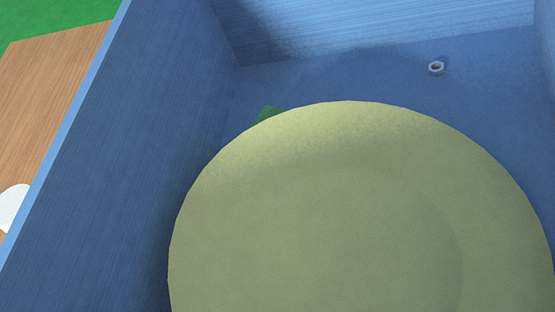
Can you tell how far point x=118, y=53 is from the camera (cm)? Answer: 38.1
Which has the lower depth value, point x=92, y=53 or the nut @ x=436, y=65? Answer: nut @ x=436, y=65
Guess how far point x=240, y=165 is from the lens. (Unit: cm) Answer: 40.7
Which object has the greater depth, point x=472, y=146 or point x=391, y=66? Answer: point x=391, y=66
